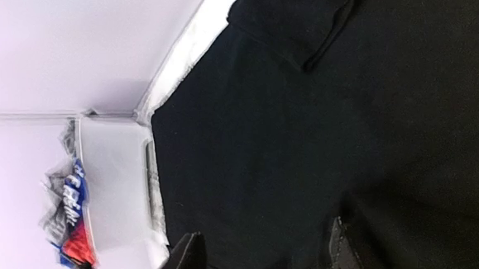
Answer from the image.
Determine the lateral and vertical displacement of the end effector required to align it with the black garment at (359, 92) in the gripper frame.
Answer:
5.8 centimetres right, then 2.4 centimetres up
Tell me the distance from the viewpoint to the black garment at (359, 92).
Answer:
15.7 centimetres
